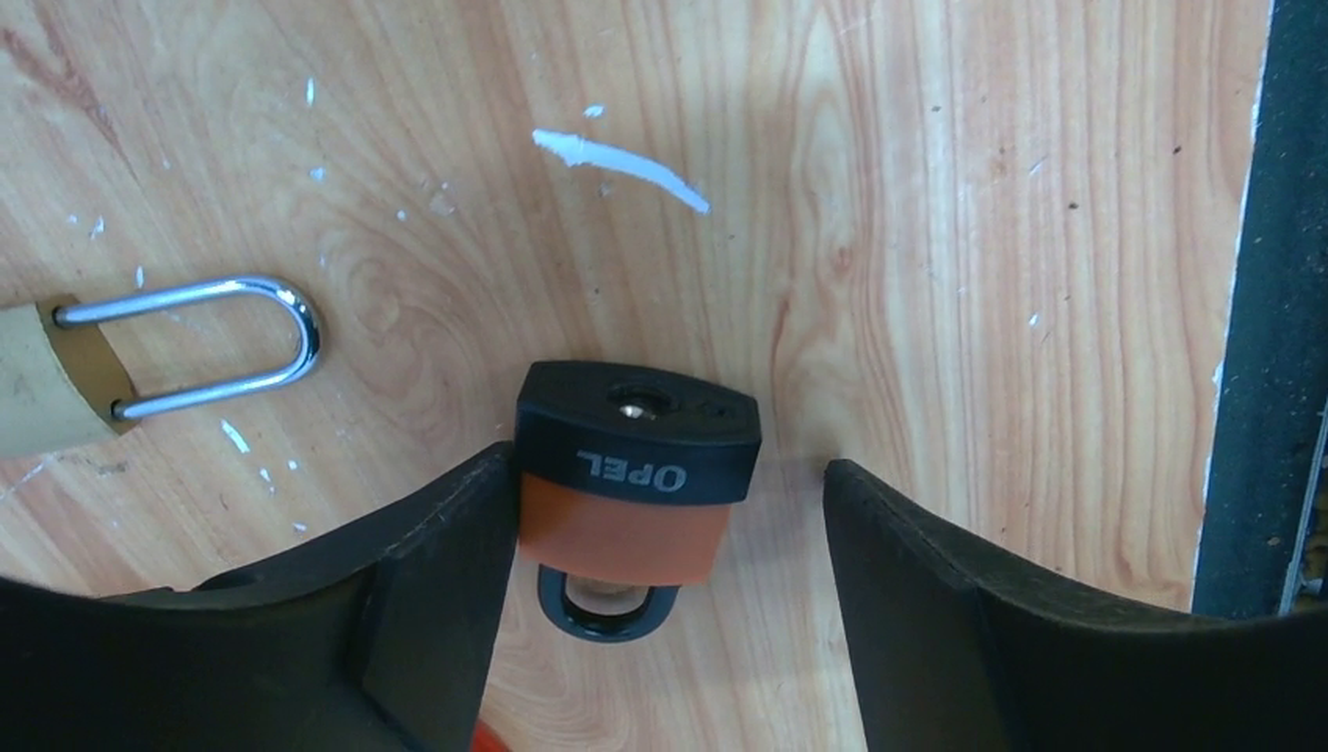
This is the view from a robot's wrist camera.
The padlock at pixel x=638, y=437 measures 41 millimetres across.
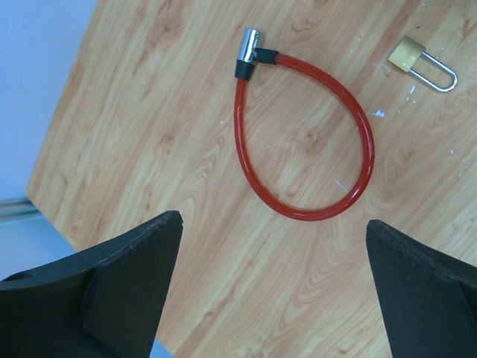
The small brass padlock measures 27 millimetres across.
